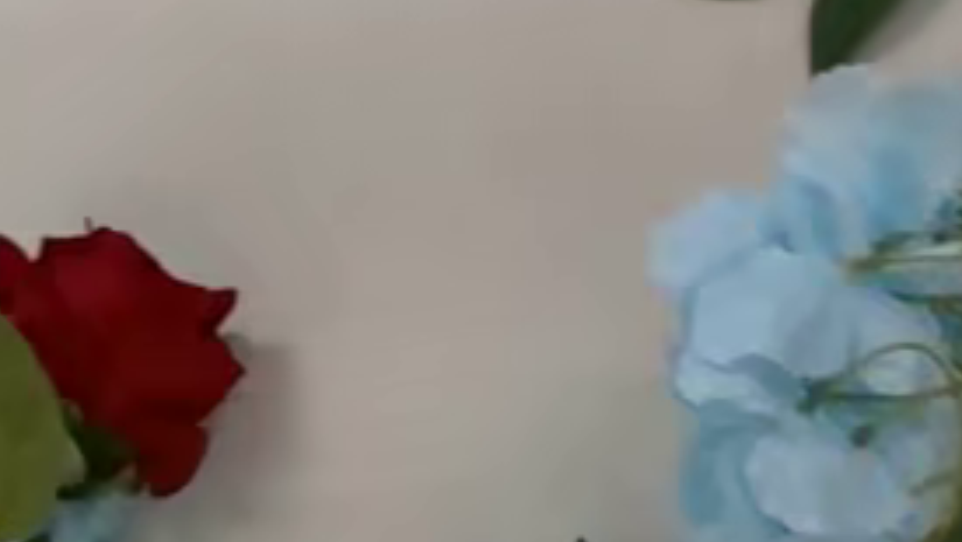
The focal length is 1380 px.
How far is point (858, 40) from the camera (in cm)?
40.6
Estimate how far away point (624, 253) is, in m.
0.421
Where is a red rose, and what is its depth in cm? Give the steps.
Position in the image: (138, 354)
Edges: (58, 391), (175, 280)
Size in the image = √((175 − 58)² + (391 − 280)²) = 161 px
Actual size ≈ 5.0 cm
Depth = focal length × actual size / size in the image = 1380 × 5.0 / 161 = 42.9 cm
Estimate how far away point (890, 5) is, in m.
0.401
